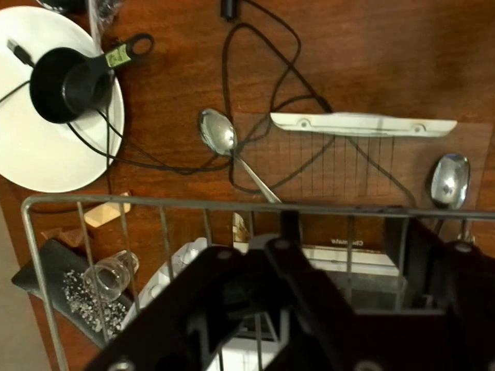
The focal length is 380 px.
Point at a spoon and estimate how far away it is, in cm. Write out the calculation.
Pixel: (451, 178)
Edge pixels: (432, 179), (469, 184)
Span in pixels = √((469 − 432)² + (184 − 179)²) = 37 px
Actual span ≈ 3.7 cm
Depth = focal length × actual span / span in pixels = 380 × 3.7 / 37 = 38.0 cm
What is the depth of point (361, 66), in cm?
42.8
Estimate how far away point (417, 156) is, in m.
0.441
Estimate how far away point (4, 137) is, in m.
0.488
